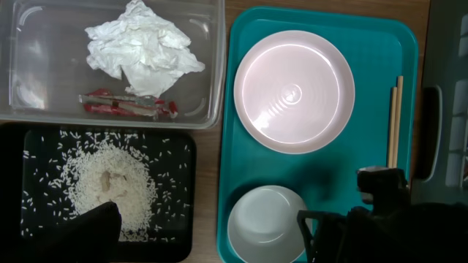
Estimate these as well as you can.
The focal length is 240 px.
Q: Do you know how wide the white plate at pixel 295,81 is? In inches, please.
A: 7.3
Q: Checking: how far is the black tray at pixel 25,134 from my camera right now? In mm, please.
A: 348
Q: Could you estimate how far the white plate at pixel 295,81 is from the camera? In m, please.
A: 0.377
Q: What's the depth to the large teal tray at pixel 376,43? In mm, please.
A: 389
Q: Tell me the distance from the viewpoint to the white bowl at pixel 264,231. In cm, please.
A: 37.6
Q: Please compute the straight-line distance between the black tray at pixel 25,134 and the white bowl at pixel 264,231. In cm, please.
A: 38.9
